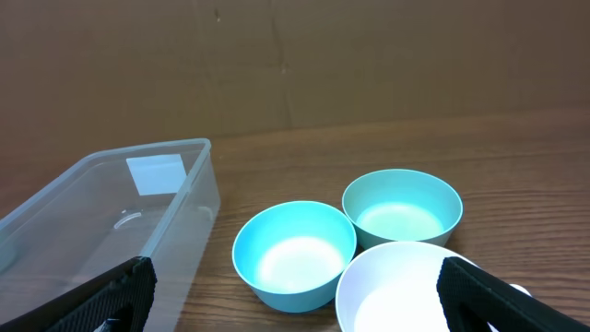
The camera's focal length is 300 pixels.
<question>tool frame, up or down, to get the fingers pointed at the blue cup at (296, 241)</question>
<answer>Down.</answer>
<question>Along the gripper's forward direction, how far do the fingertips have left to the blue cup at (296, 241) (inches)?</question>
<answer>8.0 in.</answer>
